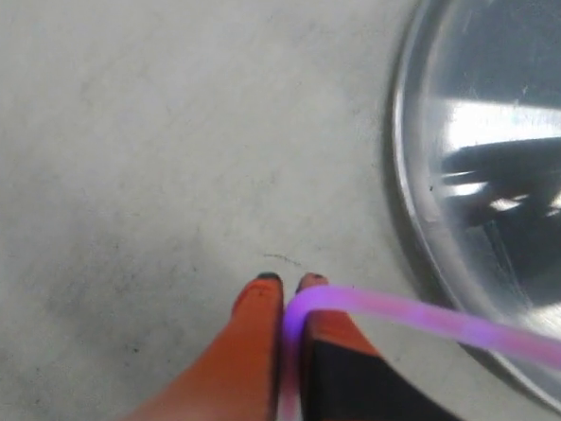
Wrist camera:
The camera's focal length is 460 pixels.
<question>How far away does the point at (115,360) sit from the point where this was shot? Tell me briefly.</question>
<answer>Somewhere near 21.7 cm.</answer>
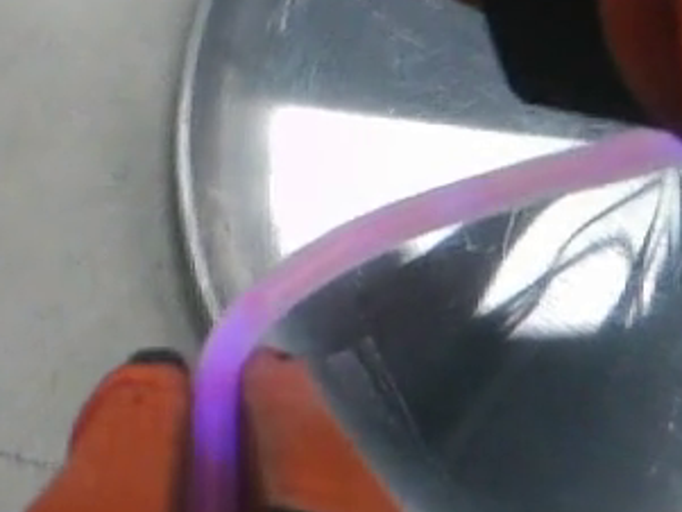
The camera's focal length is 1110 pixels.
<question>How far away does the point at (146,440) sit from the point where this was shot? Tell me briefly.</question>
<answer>Somewhere near 9.5 cm.</answer>
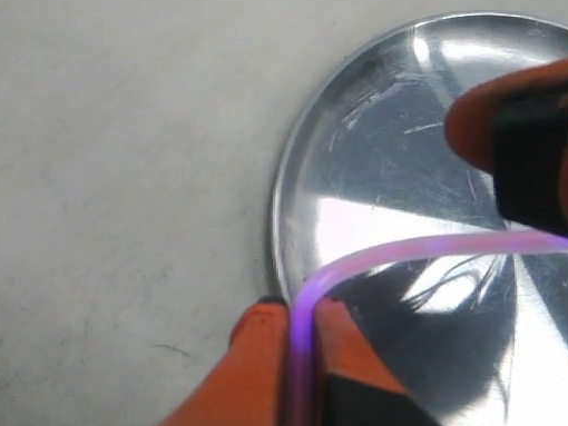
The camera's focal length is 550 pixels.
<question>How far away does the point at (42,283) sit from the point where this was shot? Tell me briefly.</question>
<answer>Somewhere near 27.0 cm.</answer>
